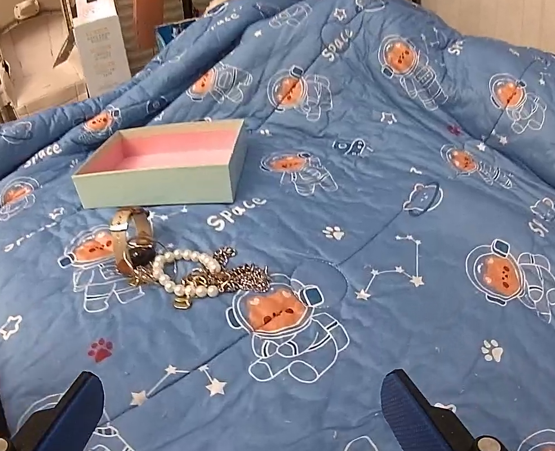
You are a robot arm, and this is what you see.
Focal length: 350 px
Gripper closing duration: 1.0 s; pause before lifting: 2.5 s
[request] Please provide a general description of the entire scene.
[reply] A blue quilted cover printed with cartoon astronauts, stars and paw prints fills most of the view. An open pale green box with a pink interior rests on it, beside a small pile of jewellery that includes a watch and a string of white beads. Two dark gripper fingers are visible at the bottom, and some boxes stand in the upper left background.
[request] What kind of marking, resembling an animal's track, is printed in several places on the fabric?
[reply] Paw prints
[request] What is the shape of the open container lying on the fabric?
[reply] The open container is rectangular.
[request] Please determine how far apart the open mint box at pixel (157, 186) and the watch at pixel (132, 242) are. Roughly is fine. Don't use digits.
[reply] ninety-nine millimetres
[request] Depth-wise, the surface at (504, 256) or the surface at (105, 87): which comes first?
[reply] the surface at (504, 256)
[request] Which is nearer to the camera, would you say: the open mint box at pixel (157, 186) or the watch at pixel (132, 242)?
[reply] the watch
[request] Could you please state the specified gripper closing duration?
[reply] The specified gripper closing duration is 1.0 s.
